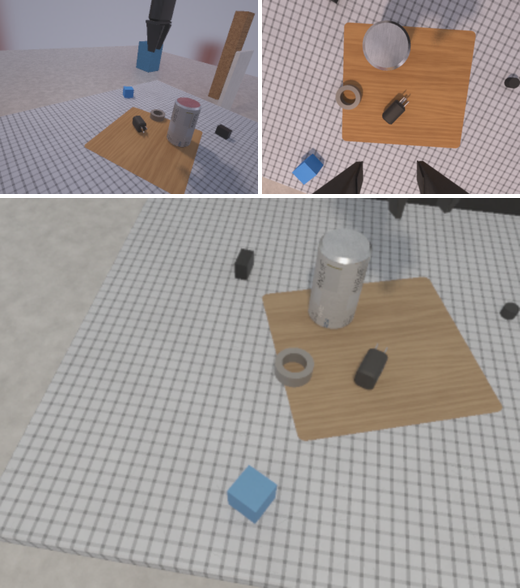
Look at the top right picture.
Question: how about the can at <386, 45>, is it farther than 10 cm from the camera
Answer: Yes

Question: Estimate depth: the surface at <483, 66>.
Answer: 34.8 cm

Question: Range to the surface at <318, 19>?
Answer: 33.6 cm

